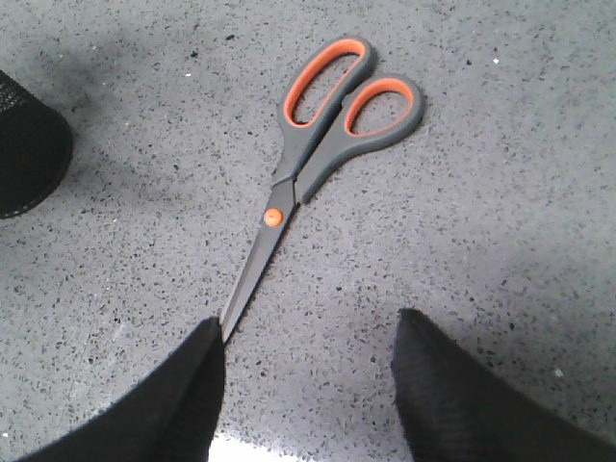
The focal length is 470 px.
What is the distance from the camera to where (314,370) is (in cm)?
23.7

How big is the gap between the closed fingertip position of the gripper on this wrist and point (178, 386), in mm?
43

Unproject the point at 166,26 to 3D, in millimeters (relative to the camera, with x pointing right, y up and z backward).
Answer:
(-102, 136, -333)

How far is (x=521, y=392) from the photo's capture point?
21.7 centimetres

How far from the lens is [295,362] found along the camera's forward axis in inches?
9.43

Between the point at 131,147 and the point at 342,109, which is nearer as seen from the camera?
the point at 342,109

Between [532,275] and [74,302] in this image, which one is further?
[74,302]

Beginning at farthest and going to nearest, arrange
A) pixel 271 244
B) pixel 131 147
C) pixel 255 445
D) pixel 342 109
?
pixel 131 147
pixel 342 109
pixel 271 244
pixel 255 445

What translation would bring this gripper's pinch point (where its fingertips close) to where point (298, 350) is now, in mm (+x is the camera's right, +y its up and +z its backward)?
(-7, -35, -124)

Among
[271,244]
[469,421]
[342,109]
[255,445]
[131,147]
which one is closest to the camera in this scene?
[469,421]

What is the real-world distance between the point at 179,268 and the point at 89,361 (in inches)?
2.68

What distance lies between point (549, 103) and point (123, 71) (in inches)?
10.62

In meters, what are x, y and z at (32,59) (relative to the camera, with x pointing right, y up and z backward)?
(-0.201, 0.116, -0.342)

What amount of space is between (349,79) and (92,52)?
18.9 centimetres

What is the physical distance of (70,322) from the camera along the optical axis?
0.27m

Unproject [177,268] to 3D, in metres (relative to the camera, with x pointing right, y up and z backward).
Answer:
(-0.076, -0.027, -0.268)

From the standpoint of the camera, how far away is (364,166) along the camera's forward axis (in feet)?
0.89

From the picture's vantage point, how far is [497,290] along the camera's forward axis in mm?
234

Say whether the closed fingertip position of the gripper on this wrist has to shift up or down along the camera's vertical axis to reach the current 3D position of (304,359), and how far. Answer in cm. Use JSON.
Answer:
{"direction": "down", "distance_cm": 3.8}

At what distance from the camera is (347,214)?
26.2cm

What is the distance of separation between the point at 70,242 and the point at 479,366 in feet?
0.87

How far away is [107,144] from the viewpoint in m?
0.31

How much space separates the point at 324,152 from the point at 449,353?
7.39 inches

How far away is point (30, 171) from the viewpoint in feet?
0.96

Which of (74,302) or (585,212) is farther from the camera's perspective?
(74,302)

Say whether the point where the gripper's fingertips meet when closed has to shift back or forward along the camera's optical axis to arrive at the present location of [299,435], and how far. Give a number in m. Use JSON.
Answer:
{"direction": "forward", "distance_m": 0.111}

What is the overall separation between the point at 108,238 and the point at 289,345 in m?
0.13
